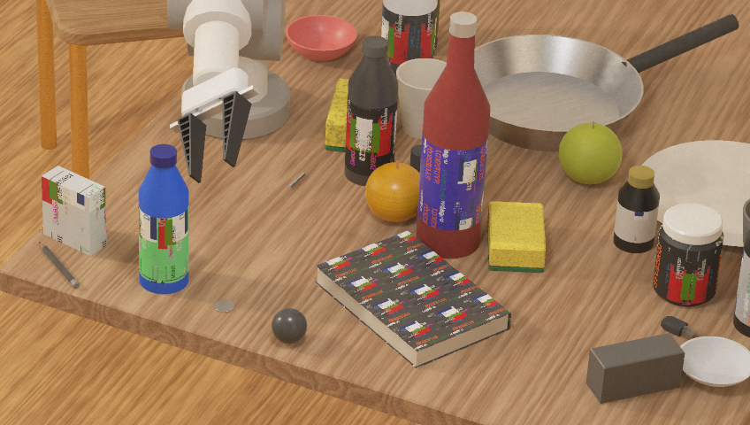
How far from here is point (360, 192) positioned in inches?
121.58

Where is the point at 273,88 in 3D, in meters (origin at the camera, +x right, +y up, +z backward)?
(-0.128, 0.157, -3.215)

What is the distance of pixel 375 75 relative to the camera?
302.4 cm

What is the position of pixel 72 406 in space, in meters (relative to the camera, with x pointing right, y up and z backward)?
(-0.468, -0.301, -3.945)

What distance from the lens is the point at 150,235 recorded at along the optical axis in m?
2.854

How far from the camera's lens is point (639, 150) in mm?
3194

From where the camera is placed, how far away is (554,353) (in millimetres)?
2834

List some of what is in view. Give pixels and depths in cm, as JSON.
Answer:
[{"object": "bottle", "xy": [454, 150], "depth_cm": 289.5}, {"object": "ball", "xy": [289, 326], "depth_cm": 280.3}]

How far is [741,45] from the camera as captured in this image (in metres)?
3.427

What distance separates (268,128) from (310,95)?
0.116m

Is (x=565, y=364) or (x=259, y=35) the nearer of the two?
(x=565, y=364)

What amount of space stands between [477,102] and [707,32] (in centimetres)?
55.6

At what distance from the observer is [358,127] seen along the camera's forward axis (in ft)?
10.033

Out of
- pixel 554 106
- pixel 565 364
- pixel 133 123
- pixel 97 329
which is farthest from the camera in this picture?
pixel 133 123

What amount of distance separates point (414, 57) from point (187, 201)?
0.515 m

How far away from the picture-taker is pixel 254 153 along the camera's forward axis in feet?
10.337

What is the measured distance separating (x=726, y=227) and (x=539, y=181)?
0.780 ft

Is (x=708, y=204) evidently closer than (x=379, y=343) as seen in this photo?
No
